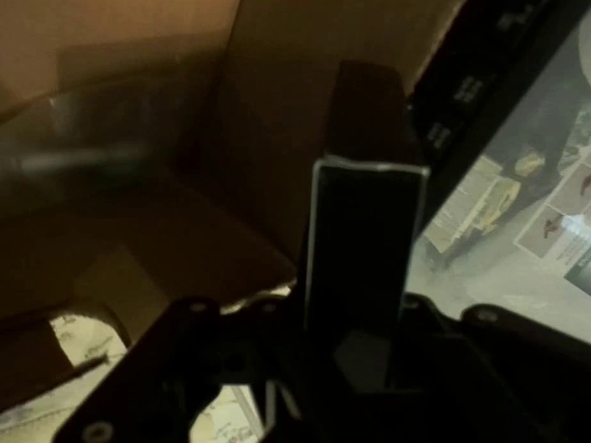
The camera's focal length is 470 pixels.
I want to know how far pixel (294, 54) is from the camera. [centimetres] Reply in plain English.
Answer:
17.9 centimetres or so.
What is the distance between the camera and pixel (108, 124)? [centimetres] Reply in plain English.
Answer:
Close to 18.9 centimetres.
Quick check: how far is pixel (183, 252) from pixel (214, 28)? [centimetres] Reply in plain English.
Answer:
Estimated: 9.4 centimetres.
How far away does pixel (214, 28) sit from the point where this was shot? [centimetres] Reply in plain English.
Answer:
19.1 centimetres from the camera.
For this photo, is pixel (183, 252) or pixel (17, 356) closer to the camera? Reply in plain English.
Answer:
Pixel (17, 356).
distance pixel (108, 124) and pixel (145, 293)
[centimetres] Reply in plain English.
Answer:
Close to 7.1 centimetres.
